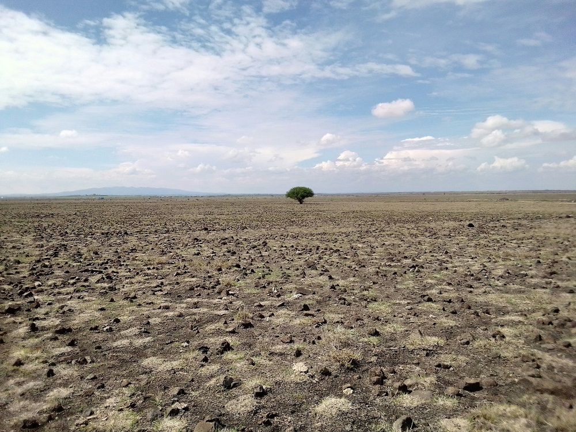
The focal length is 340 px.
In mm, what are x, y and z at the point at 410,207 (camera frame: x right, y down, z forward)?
(27595, -2013, 77500)

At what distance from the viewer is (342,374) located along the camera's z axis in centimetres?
556

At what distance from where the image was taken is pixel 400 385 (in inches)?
200

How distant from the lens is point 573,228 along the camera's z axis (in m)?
27.5

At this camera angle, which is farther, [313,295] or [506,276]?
[506,276]

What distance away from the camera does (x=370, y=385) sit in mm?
5246

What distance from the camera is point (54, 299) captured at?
9703 millimetres

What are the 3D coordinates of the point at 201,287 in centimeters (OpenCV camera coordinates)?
(-275, 227, 1098)

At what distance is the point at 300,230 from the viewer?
94.8 feet

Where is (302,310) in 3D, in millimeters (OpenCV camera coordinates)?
(377, 2414, 8812)

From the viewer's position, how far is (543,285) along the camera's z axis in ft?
35.4

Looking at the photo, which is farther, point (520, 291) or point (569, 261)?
point (569, 261)

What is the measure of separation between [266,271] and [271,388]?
27.4 feet

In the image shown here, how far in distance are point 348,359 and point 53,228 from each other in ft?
105

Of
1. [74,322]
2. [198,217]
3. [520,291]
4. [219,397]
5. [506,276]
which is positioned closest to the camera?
[219,397]

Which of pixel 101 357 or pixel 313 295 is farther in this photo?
pixel 313 295

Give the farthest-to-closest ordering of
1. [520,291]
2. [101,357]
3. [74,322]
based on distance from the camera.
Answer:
[520,291] → [74,322] → [101,357]

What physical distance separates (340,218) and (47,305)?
36174 mm

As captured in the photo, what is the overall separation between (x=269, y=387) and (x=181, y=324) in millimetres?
3495

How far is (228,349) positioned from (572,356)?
19.9 feet

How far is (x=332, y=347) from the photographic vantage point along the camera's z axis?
6.52m

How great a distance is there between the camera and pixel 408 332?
724cm

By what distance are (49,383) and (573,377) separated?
8.07 meters
